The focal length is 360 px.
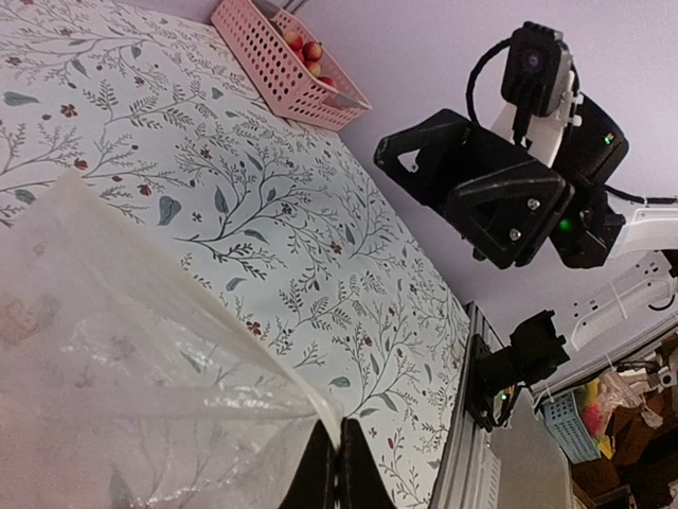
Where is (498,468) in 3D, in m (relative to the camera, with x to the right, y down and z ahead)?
(0.231, 0.310, 0.412)

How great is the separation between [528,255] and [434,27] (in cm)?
56.5

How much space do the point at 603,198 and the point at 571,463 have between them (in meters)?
0.874

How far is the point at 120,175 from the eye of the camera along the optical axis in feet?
0.789

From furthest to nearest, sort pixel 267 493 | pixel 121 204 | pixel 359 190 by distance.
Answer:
1. pixel 359 190
2. pixel 121 204
3. pixel 267 493

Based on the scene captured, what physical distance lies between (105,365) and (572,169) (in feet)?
1.133

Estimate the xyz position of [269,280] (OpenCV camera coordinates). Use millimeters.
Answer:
(-57, 27, 307)

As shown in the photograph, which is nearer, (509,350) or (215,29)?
(509,350)

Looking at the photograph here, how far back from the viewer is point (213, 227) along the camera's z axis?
0.952 feet

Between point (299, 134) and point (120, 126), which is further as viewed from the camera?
point (299, 134)

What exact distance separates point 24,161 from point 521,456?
2.440 ft

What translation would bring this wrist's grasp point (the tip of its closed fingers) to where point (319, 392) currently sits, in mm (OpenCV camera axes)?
(-13, 63, 181)

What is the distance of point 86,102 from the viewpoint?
243mm

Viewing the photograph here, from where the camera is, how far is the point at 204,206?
29.5cm

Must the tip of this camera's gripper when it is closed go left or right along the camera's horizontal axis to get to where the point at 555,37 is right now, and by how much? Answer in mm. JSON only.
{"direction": "right", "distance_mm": 120}

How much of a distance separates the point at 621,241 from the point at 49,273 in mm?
462

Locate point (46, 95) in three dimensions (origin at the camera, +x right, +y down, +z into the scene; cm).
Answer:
(-23.7, -12.5, 21.1)

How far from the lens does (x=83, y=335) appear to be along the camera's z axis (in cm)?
16.4

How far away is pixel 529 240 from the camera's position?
0.190 m

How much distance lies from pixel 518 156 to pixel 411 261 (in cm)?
39.4

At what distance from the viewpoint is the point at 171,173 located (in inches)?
11.19

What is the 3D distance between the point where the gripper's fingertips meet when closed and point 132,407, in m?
0.136

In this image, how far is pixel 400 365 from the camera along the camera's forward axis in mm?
384

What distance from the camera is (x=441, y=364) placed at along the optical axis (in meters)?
0.457

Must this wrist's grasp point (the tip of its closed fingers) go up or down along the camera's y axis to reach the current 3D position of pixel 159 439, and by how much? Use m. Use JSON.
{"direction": "down", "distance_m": 0.053}

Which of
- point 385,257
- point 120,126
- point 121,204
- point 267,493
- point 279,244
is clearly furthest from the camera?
point 385,257
